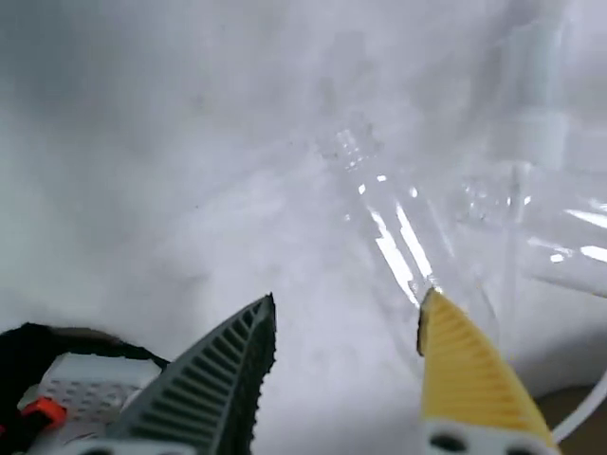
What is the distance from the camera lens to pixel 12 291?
0.715ft

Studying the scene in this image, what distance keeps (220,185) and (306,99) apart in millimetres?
52

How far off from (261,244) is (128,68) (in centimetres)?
8.9

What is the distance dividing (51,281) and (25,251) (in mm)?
19

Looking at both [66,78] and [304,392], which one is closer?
[66,78]

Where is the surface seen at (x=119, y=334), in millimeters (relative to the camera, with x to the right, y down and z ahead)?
(-98, 54, 229)

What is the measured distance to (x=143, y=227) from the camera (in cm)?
19.7

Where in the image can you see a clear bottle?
(398, 238)

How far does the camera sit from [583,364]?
0.224 meters

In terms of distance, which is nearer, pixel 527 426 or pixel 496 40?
pixel 527 426

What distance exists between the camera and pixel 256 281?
209mm

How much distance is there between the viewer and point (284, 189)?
0.183 meters

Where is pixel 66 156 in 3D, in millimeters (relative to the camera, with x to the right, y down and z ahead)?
(-100, -32, 182)

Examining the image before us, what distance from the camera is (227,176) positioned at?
18.2cm

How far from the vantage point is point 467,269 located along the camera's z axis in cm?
19.9

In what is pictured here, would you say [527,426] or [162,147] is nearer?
[527,426]

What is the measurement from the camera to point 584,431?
205mm

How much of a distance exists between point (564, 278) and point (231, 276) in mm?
157
